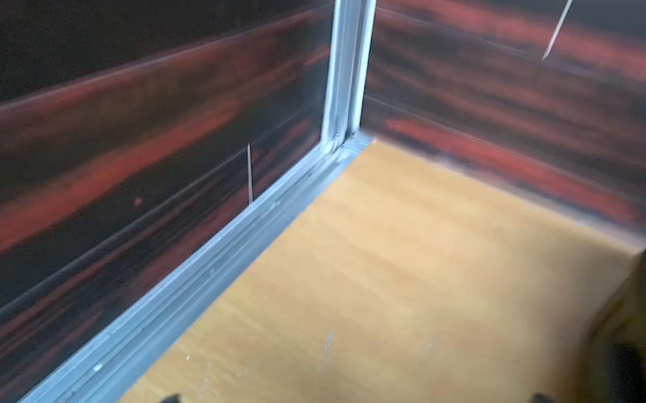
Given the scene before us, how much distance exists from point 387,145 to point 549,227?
23.3 cm

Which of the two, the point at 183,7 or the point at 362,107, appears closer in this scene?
the point at 183,7

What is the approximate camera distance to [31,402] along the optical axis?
10.04 inches

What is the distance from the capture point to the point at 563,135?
0.40m

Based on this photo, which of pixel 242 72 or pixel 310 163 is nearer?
pixel 242 72

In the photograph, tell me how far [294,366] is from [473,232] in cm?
24.4

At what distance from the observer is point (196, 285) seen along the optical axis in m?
0.33

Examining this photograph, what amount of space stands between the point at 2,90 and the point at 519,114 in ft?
1.51

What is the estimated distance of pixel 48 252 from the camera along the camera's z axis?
23.6cm

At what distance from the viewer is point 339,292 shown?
1.038 feet

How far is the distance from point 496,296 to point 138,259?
322 millimetres

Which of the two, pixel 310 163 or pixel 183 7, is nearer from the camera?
pixel 183 7

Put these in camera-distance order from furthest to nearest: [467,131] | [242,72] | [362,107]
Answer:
[362,107], [467,131], [242,72]

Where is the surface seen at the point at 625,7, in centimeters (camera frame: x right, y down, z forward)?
(28.6, -17.2, 32.3)

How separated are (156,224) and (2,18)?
16.7 centimetres

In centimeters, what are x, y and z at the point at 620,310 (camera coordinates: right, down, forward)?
(23.1, 7.9, 26.2)

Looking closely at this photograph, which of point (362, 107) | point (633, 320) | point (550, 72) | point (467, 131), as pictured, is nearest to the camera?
point (633, 320)

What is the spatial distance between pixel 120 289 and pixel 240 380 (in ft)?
0.42

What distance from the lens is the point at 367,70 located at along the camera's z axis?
1.608ft

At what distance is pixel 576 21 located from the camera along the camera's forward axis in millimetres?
346

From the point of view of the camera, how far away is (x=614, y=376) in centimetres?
22.7

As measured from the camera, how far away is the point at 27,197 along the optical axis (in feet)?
0.70

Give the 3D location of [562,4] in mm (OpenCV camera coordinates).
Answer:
(240, -185, 346)
